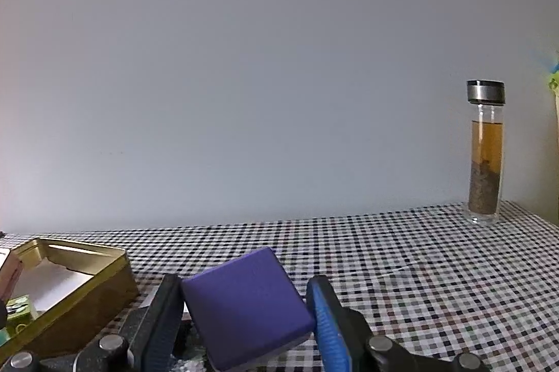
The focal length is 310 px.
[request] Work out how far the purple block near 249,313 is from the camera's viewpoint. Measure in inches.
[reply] 4.0 inches
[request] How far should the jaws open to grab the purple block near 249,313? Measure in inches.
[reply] 1.4 inches
